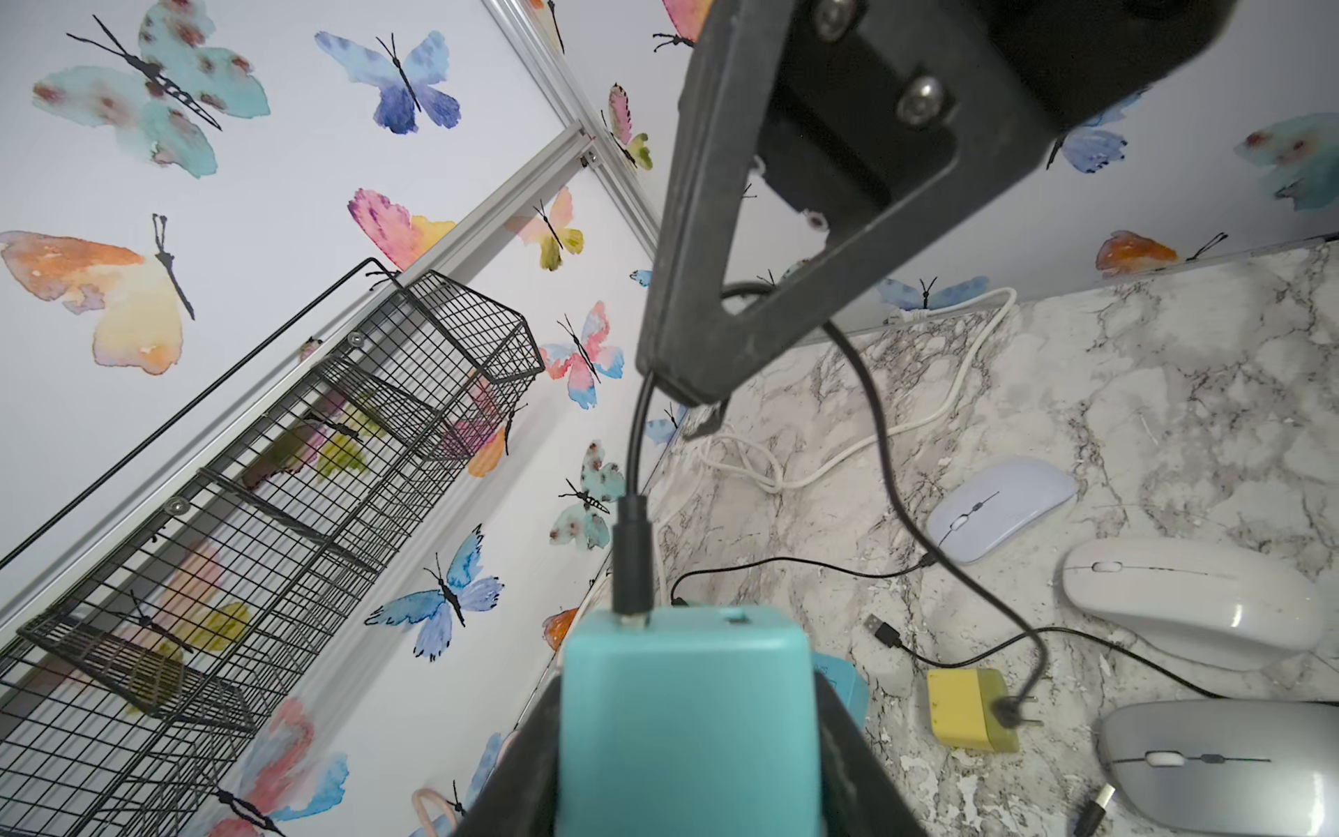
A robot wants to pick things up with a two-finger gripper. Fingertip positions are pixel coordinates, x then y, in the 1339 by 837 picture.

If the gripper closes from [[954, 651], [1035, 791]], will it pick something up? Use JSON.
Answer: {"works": true}

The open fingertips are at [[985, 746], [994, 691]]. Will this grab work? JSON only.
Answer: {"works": false, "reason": "too_narrow"}

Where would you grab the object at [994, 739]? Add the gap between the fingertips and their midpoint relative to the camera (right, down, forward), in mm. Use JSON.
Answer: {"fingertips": [[943, 656], [1037, 781]], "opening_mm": 81, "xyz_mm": [207, 179, 314]}

